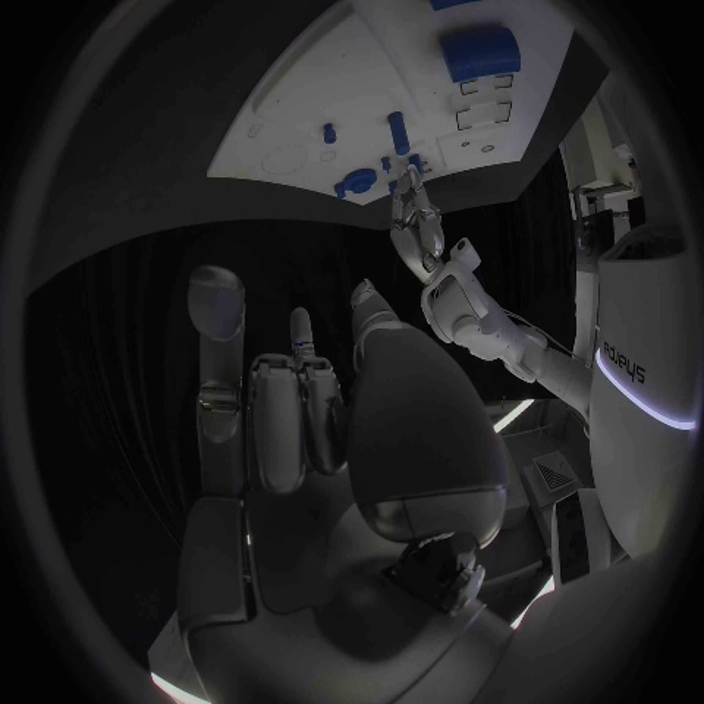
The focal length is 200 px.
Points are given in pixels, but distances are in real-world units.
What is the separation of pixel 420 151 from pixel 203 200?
34.1 cm

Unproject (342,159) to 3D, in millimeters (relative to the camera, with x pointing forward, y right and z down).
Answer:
(243, -8, -231)

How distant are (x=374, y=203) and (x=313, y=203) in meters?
0.185

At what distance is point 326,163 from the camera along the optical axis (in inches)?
9.70

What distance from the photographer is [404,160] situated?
0.259m

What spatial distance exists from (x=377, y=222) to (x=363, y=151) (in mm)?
482

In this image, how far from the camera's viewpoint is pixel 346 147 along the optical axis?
0.204 m

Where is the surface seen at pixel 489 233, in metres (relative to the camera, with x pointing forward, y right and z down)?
(1.069, 0.982, -0.650)

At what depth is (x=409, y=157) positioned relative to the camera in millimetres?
249

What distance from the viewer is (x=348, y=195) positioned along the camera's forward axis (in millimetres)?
389

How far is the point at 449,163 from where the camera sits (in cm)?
27.2

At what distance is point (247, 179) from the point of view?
0.225m

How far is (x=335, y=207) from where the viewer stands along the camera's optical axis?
0.451m

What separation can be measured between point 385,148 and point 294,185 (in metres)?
0.157

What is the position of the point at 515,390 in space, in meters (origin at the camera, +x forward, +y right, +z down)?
(1.183, 1.297, 0.249)

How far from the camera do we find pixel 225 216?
0.977 feet
